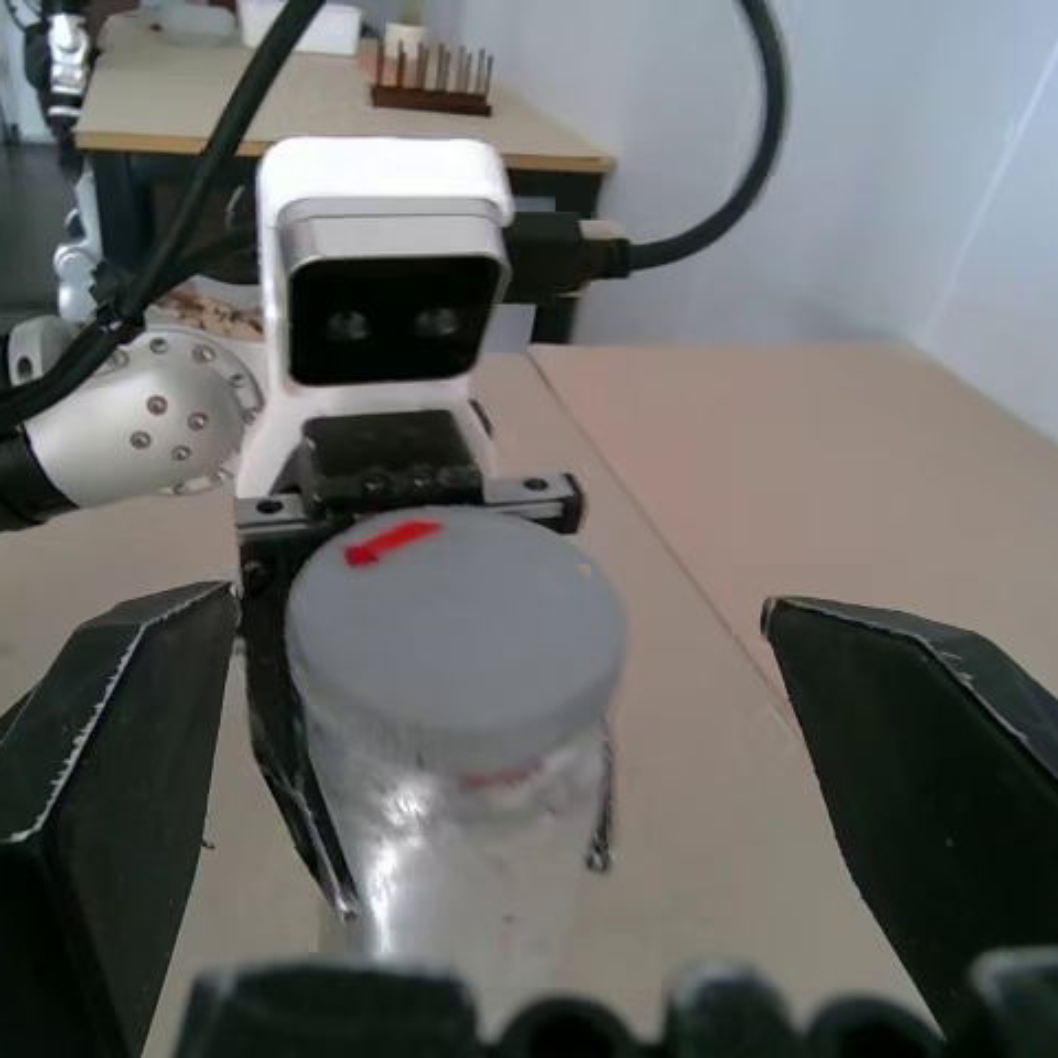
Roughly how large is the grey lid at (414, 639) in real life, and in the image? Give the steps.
Real size ≈ 4.6 cm
Edges: (287, 639), (624, 639)
Size in pixels = 624 - 287 = 337 px
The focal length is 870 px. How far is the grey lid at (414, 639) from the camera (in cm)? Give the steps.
Distance from the camera = focal length × real size / size in pixels = 870 × 4.6 / 337 = 11.9 cm
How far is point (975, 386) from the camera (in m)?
0.739
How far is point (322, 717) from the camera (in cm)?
11.6
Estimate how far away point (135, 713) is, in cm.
7.2
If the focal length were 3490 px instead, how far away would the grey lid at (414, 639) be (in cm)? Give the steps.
Distance from the camera = focal length × real size / size in pixels = 3490 × 4.6 / 337 = 47.6 cm
